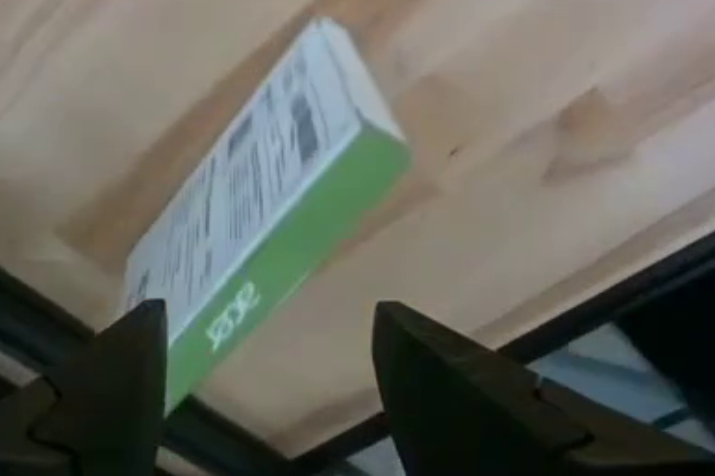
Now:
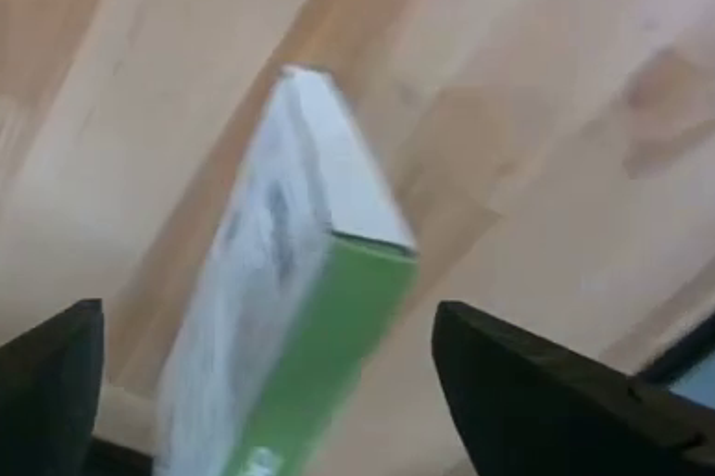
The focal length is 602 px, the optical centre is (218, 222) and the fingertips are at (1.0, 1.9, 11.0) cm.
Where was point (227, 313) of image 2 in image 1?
[230, 189]
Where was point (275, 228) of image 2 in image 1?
[296, 124]
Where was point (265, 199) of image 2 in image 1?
[287, 105]
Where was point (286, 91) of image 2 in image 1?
[318, 31]
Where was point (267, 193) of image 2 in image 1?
[290, 101]
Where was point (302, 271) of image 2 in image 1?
[330, 145]
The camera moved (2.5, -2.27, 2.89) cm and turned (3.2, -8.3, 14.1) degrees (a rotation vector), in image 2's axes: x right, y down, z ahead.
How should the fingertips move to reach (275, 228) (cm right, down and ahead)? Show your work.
Match in image 1: (296, 124)
Lens distortion: small
With the camera's turn undone = (296, 124) rotated by (-3.2, 8.3, -14.1) degrees = (362, 129)
Disparity in y = 129 − 228 = -99 px
Pixels from centre = 129 − 222 = -93 px
Depth = (focal length × move down − pixels from centre × move ahead) / disparity = (602 × (-2.27) − (-93) × 2.89) / (-99) = (-1366.54 − (-268.77)) / (-99) = -1097.77 / (-99) = 11.1 cm
Right of the camera = (x − centre x) × depth / focal length = (275 − 218) × 11.1 / 602 = 1.1 cm
Down from the camera = (y − centre y) × depth / focal length = (228 − 222) × 11.1 / 602 = 0.1 cm
Offset = (right, down, depth) − fingertips = (1.1, 0.1, 11.1) − (1.0, 1.9, 11.0) = (0.1, -1.8, 0.1) cm
Would the fingertips close on that exact spot? maybe
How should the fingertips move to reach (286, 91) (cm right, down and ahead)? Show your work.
Match in image 1: (318, 31)
Lens distortion: small
With the camera's turn undone = (318, 31) rotated by (-3.2, 8.3, -14.1) degrees = (360, 33)
Disparity in x = 360 − 286 = 74 px
Pixels from centre = 360 − 218 = 142 px
Depth = (focal length × move right − pixels from centre × move ahead) / disparity = (602 × 2.5 − 142 × 2.89) / 74 = (1505 − 410.38) / 74 = 1094.62 / 74 = 14.8 cm
Right of the camera = (x − centre x) × depth / focal length = (286 − 218) × 14.8 / 602 = 1.7 cm
Down from the camera = (y − centre y) × depth / focal length = (91 − 222) × 14.8 / 602 = -3.2 cm
Offset = (right, down, depth) − fingertips = (1.7, -3.2, 14.8) − (1.0, 1.9, 11.0) = (0.7, -5.1, 3.8) cm
Would the fingertips close on that exact spot? no
